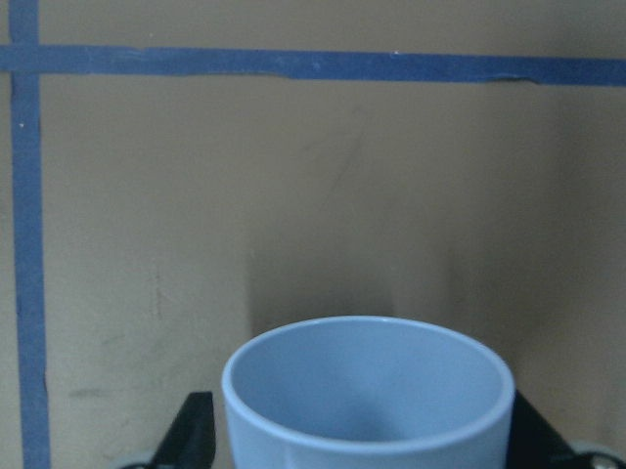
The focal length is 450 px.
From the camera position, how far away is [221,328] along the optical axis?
0.166 m

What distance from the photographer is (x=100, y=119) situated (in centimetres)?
15.9

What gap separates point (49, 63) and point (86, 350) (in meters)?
0.102

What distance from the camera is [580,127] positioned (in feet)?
0.549

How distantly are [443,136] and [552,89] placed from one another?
4.4 centimetres

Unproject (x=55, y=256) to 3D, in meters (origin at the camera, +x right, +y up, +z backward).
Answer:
(-0.092, -0.007, -0.161)

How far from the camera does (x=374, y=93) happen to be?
16.3 cm

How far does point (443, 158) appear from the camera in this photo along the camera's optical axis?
0.166 meters

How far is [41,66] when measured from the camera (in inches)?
6.17

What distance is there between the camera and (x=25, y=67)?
0.157 metres

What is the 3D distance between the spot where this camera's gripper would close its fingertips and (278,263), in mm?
54

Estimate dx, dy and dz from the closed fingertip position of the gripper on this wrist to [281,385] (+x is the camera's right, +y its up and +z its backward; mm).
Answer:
(-24, 7, 5)

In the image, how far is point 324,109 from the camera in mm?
162

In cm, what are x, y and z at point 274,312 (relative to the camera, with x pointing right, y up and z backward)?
(-1.5, -2.8, -16.7)

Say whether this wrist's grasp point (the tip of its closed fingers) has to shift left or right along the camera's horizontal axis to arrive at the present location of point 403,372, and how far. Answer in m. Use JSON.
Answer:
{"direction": "right", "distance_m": 0.019}

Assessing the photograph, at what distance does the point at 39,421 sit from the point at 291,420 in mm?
94

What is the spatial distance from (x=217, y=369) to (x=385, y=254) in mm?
75

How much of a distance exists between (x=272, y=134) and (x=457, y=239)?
78mm

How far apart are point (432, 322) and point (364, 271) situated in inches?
1.28

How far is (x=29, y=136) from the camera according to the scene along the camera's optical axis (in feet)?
0.519

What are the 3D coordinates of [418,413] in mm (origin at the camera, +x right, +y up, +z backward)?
(36, -61, -156)
